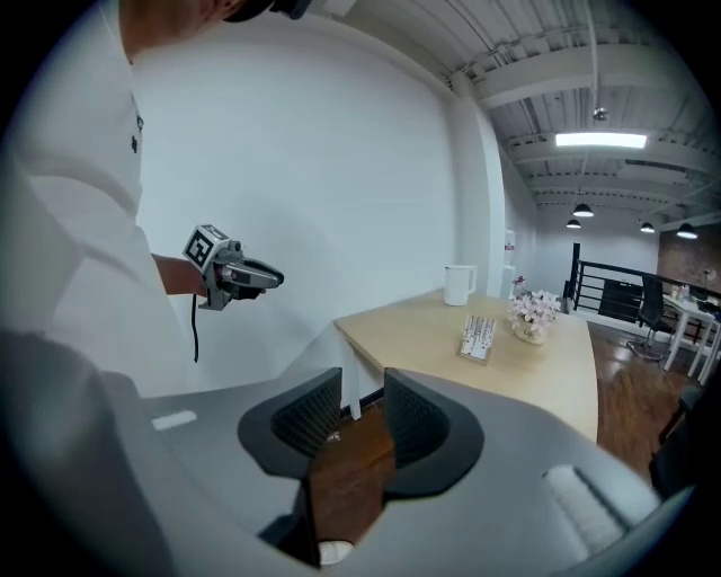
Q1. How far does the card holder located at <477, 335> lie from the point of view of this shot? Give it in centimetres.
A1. 45.8 centimetres

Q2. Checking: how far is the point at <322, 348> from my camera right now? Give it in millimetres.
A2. 813 millimetres

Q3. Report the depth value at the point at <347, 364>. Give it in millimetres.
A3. 875 millimetres

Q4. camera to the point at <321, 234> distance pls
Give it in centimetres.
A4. 73.0 centimetres

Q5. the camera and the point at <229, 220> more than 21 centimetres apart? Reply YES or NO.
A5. YES

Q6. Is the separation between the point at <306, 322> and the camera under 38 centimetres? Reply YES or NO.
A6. NO

